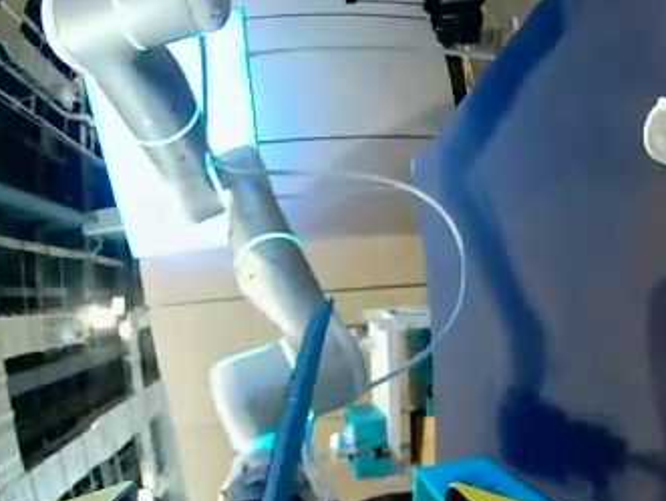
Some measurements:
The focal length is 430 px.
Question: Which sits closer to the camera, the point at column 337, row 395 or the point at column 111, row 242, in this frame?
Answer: the point at column 337, row 395

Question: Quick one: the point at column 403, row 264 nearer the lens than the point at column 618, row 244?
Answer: no

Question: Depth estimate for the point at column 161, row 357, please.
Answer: 7.2 ft

